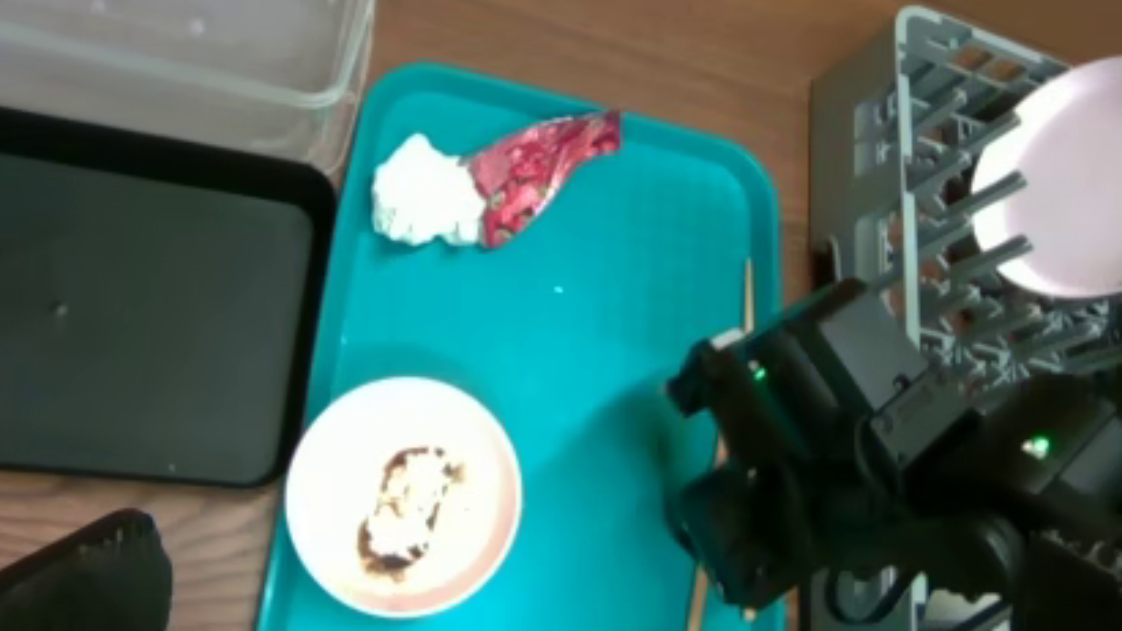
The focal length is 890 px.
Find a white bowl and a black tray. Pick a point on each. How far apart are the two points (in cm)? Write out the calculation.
White bowl: at (408, 411), depth ≈ 48.8 cm
Black tray: at (20, 282), depth ≈ 46.8 cm
Difference in the image plane ≈ 21.5 cm
Depth difference = 48.8 - 46.8 = 2.0 cm
Total distance = √(difference in the image plane² + depth difference²) = √(21.5² + 2.0²) = 21.6 cm
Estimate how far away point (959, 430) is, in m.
0.362
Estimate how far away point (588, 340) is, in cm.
57.5
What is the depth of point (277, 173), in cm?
51.2
